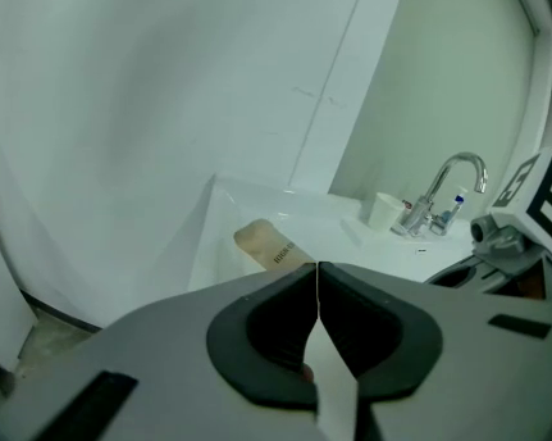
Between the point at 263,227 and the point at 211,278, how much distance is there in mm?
83

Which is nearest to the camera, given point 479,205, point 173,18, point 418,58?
point 173,18

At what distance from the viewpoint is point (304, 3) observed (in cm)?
20.5

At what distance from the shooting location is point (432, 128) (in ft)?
1.661

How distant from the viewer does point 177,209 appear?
0.381 metres

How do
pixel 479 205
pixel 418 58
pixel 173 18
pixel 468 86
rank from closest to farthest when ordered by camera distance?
pixel 173 18 < pixel 418 58 < pixel 468 86 < pixel 479 205

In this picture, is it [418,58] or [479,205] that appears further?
[479,205]

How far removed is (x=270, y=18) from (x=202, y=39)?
122 mm

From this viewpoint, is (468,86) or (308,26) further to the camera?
(468,86)

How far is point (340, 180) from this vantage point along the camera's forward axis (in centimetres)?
55.9

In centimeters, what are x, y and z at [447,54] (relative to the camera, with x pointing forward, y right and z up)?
(35.3, 60.7, 58.3)

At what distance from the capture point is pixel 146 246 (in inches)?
16.17

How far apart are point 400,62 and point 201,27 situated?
1.826 ft

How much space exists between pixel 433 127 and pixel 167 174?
0.837 metres

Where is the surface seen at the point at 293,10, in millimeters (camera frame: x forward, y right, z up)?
(213, 10, 356)

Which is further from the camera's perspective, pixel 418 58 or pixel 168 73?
pixel 418 58

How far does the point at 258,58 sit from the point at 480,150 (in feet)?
3.807

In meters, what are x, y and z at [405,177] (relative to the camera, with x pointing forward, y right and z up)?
(0.596, 0.474, 0.143)

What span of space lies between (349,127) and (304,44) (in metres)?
0.185

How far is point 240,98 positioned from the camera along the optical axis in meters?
0.292

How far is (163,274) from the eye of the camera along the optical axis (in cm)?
45.5

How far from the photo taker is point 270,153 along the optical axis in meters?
0.352

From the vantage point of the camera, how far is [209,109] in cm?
29.6
